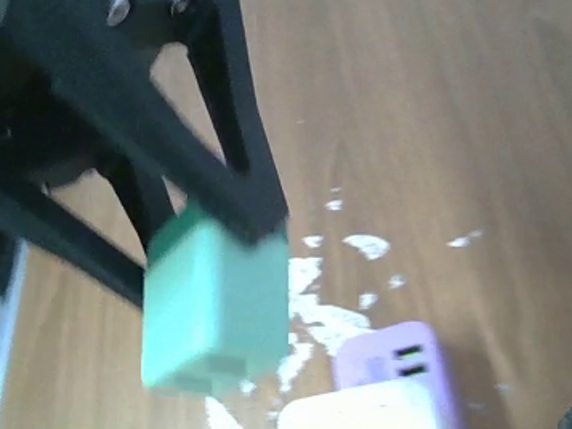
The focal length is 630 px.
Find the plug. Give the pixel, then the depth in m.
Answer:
(215, 301), 0.147 m

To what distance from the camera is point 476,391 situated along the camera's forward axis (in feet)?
0.954

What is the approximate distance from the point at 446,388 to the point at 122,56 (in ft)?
0.676

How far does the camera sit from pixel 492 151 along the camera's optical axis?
363 millimetres

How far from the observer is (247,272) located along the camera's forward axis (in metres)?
0.155

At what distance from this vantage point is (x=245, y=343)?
148 mm

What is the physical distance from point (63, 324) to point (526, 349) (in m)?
0.305

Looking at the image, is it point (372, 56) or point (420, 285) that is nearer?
point (420, 285)

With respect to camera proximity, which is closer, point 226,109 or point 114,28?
point 114,28

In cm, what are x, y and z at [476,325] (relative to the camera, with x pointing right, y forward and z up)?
(9.5, 30.9, -5.5)

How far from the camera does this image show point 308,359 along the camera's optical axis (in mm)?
338

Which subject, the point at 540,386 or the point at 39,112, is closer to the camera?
the point at 39,112

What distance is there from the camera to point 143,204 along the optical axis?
200mm

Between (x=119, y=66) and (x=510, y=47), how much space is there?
32.8cm

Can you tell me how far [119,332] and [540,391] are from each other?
10.20 inches

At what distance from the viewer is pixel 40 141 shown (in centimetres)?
19.1

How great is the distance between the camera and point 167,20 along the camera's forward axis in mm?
160

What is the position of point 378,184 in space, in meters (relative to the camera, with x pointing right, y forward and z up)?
(0.057, 0.385, 0.018)
